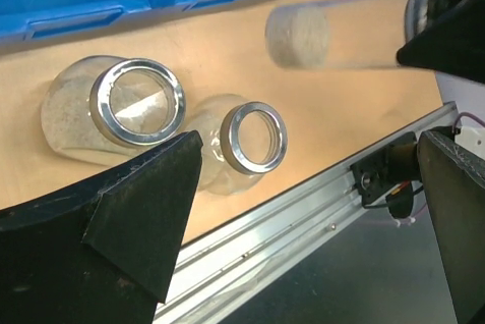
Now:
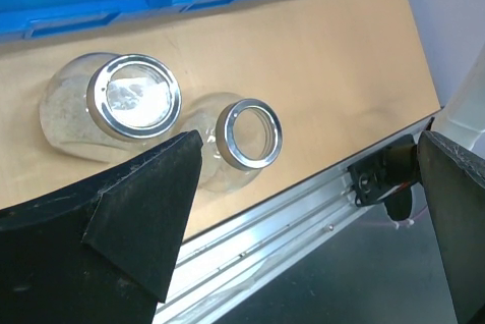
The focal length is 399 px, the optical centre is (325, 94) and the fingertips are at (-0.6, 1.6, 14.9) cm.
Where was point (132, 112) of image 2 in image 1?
[136, 118]
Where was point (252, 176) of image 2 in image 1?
[256, 179]
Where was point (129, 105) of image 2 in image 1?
[133, 111]
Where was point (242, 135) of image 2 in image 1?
[246, 138]
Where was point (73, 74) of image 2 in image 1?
[75, 76]
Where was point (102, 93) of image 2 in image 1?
[105, 99]
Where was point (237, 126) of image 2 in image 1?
[241, 130]
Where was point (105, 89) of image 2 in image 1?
[108, 94]
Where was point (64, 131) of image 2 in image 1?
[66, 136]
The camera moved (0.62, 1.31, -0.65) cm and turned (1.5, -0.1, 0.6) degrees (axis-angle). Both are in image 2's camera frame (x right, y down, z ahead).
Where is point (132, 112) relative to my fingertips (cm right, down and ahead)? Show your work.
Same point in image 1: (136, 118)
Lens distortion: small
Without the rotation = (136, 118) rotated by (-1.5, 0.1, -0.6) degrees = (137, 130)
Shift in y = 130 - 112 = 18 px
Pixels from centre = 130 - 94 = 36 px
Depth = (focal length * move down - pixels from centre * move ahead) / shift = (399 * 1.31 - 36 * (-0.65)) / 18 = (522.69 - (-23.4)) / 18 = 546.09 / 18 = 30.3 cm
Right of the camera = (x - centre x) * depth / focal length = (132 - 325) * 30.3 / 399 = -14.7 cm
Down from the camera = (y - centre y) * depth / focal length = (112 - 94) * 30.3 / 399 = 1.4 cm
Offset = (right, down, depth) - fingertips = (-14.7, 1.4, 30.3) - (-0.6, 1.6, 14.9) = (-14.1, -0.2, 15.4) cm
Between the fingers? no
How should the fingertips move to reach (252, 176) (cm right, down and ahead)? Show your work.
Same point in image 1: (256, 179)
Lens distortion: small
Without the rotation = (256, 179) rotated by (-1.5, 0.1, -0.6) degrees = (257, 191)
Shift in y = 191 - 176 = 15 px
Pixels from centre = 191 - 94 = 97 px
Depth = (focal length * move down - pixels from centre * move ahead) / shift = (399 * 1.31 - 97 * (-0.65)) / 15 = (522.69 - (-63.05)) / 15 = 585.74 / 15 = 39.0 cm
Right of the camera = (x - centre x) * depth / focal length = (252 - 325) * 39.0 / 399 = -7.1 cm
Down from the camera = (y - centre y) * depth / focal length = (176 - 94) * 39.0 / 399 = 8.0 cm
Offset = (right, down, depth) - fingertips = (-7.1, 8.0, 39.0) - (-0.6, 1.6, 14.9) = (-6.5, 6.4, 24.1) cm
Between the fingers? no
